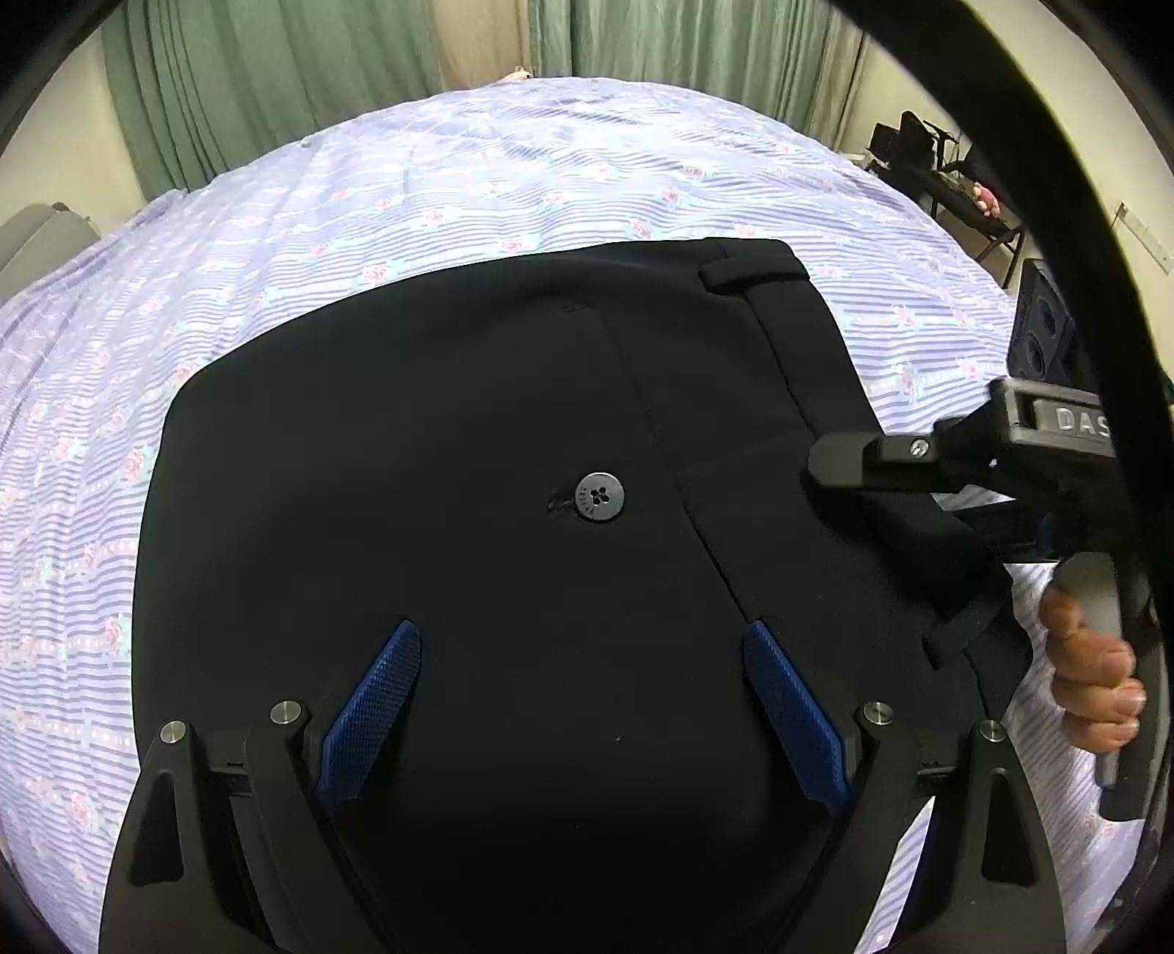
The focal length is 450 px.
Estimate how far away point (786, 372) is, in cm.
15.1
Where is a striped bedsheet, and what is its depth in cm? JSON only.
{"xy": [309, 243], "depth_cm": 25.4}
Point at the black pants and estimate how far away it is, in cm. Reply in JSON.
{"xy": [456, 470], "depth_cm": 14.0}
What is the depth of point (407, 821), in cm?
9.2
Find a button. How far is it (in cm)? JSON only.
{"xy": [600, 496], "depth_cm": 13.8}
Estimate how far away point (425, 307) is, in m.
0.16
